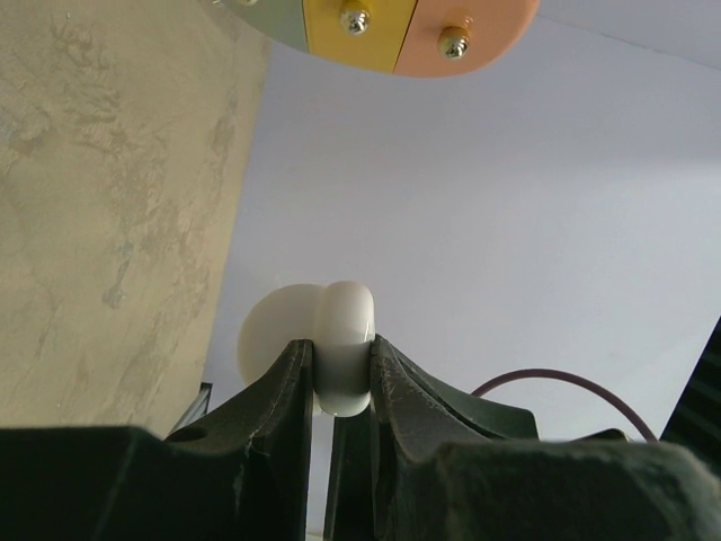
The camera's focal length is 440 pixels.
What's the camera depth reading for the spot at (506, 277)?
778 mm

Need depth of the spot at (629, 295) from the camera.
811 mm

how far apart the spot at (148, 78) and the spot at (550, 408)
842 mm

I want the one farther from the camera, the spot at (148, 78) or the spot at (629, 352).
the spot at (629, 352)

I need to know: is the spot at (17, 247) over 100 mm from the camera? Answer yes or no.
yes

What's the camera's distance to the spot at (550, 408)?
845 mm

